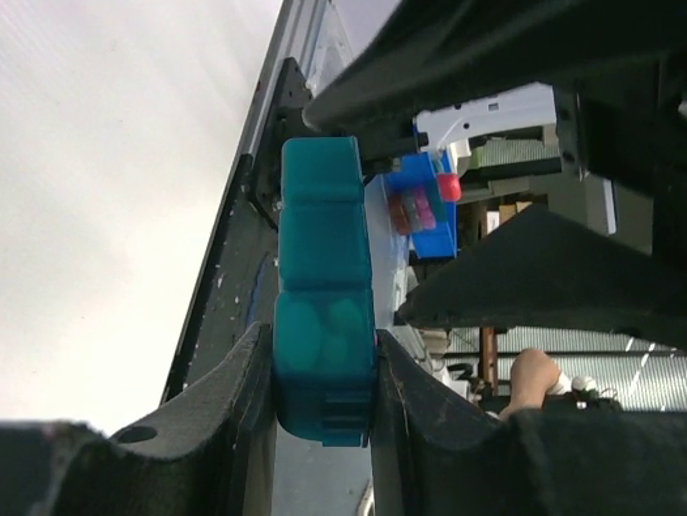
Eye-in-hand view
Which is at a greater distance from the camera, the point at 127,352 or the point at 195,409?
the point at 127,352
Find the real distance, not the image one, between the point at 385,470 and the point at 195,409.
1.3 in
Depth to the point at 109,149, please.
12.3 in
